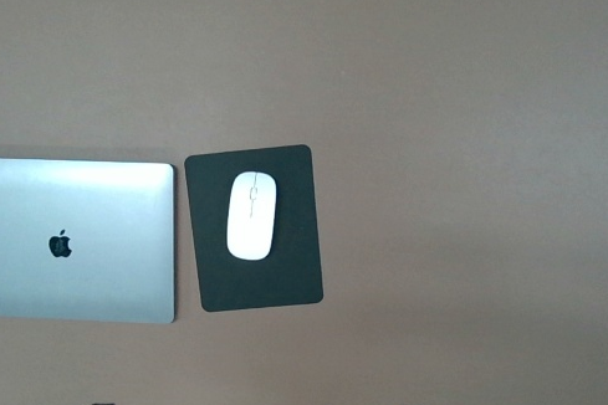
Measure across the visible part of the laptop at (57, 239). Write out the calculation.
True span ≈ 20.9 cm
Opposite edges: (55, 317), (60, 160)
Span in the image = √((60 − 55)² + (317 − 160)²) = 157 px
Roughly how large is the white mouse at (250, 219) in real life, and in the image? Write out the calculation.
True span ≈ 11.1 cm
Opposite edges: (247, 258), (255, 172)
Span in the image = √((255 − 247)² + (258 − 172)²) = 86 px
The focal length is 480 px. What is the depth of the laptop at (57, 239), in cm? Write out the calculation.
Distance from the camera = focal length × true span / span in the image = 480 × 20.9 / 157 = 63.9 cm
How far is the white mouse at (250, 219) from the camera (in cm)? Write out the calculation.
Distance from the camera = focal length × true span / span in the image = 480 × 11.1 / 86 = 62.0 cm
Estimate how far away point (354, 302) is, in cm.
64.4
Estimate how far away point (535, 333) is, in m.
0.645
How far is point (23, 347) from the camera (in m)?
0.660
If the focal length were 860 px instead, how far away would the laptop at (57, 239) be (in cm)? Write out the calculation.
Distance from the camera = focal length × true span / span in the image = 860 × 20.9 / 157 = 114.5 cm
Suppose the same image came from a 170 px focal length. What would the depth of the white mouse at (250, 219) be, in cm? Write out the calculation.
Distance from the camera = focal length × true span / span in the image = 170 × 11.1 / 86 = 21.9 cm
